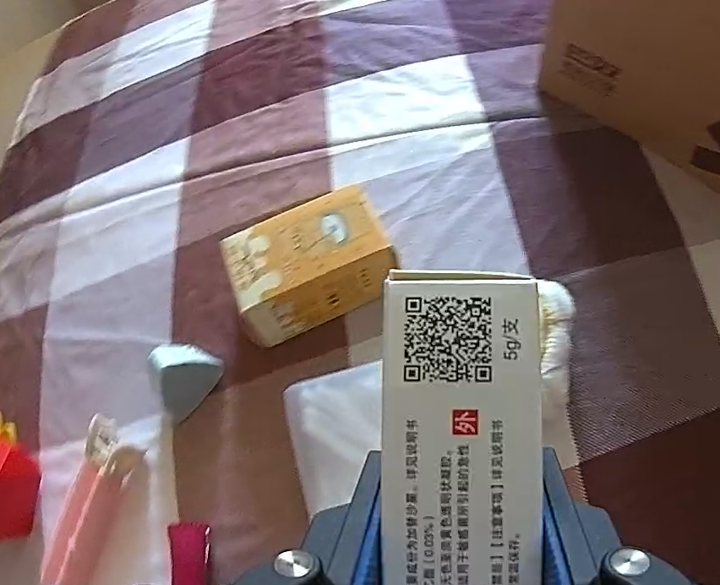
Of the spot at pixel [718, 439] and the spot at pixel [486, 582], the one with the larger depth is the spot at pixel [718, 439].
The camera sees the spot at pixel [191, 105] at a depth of 38.1 cm.
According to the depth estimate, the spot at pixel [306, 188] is 32.5 cm from the camera.
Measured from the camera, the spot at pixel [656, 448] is 22.6 cm away.
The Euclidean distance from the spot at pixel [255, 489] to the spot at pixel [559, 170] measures 26.1 cm.
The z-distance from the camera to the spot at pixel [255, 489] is 24.9 cm.
